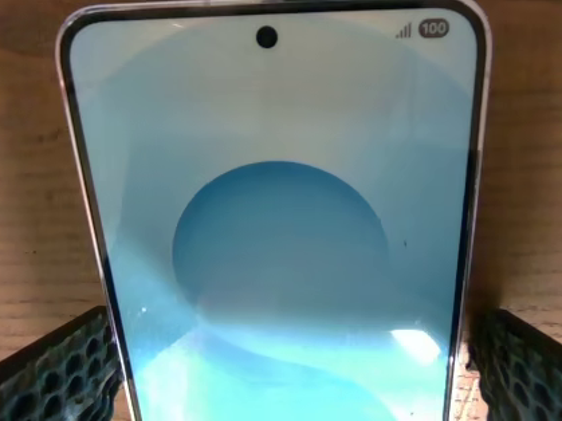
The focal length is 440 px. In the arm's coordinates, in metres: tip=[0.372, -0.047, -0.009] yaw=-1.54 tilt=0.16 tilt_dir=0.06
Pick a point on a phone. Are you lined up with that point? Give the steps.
Phone: pixel (276, 113)
Where the gripper would land: (293, 334)
Error right in the image ≈ -0.003 m
Error up in the image ≈ 0.049 m
Image right, in the arm's axes = (cos(yaw), sin(yaw)) = (cos(-1.54), sin(-1.54)) = (0.031, -1.000)
Image up, in the arm's axes = (-sin(yaw), cos(yaw)) = (1.000, 0.031)
Move = error right × image right + error up × image up = -0.003 × (0.031, -1.000) + 0.049 × (1.000, 0.031) = (0.049, 0.005) m
New position = tip + move = (0.372, -0.047) + (0.049, 0.005) = (0.421, -0.042) m
Length of the move = √(0.049² + 0.005²) = 0.049 m
Lined up (within 0.02 m)? 0.049 ≥ 0.02, so no
